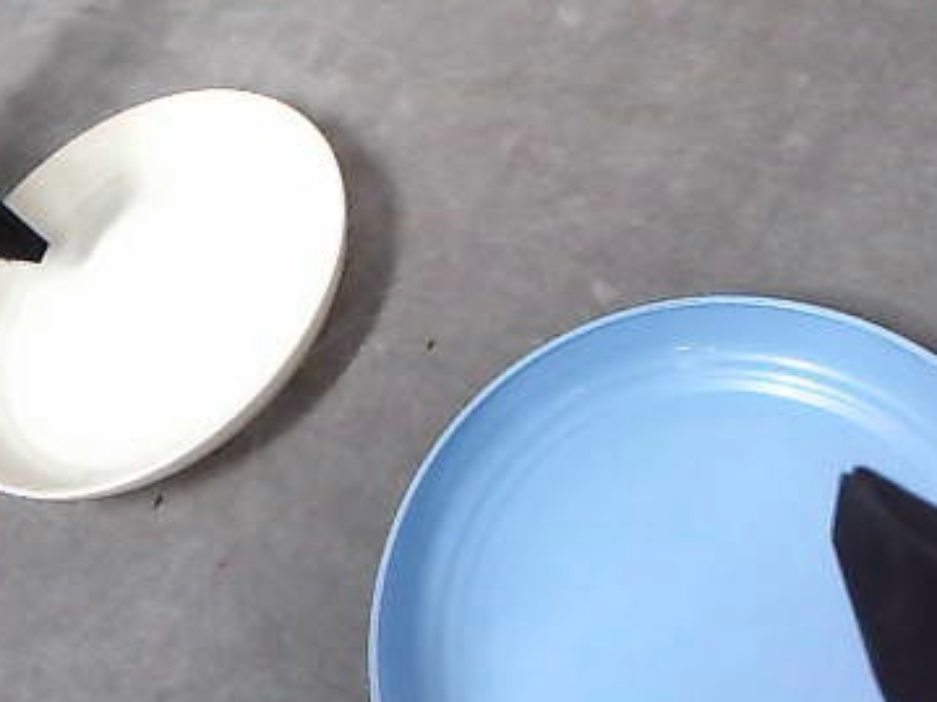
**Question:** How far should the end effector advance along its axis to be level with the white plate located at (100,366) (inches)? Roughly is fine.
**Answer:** 13 inches

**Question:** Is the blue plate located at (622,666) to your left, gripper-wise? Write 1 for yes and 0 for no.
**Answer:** 0

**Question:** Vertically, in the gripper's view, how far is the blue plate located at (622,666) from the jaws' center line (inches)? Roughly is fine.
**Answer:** Down: 7 inches

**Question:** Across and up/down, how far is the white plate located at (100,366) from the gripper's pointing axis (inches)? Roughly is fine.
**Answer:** Left: 5 inches, down: 7 inches

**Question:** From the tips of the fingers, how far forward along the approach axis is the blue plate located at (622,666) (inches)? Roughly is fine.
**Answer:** 7 inches

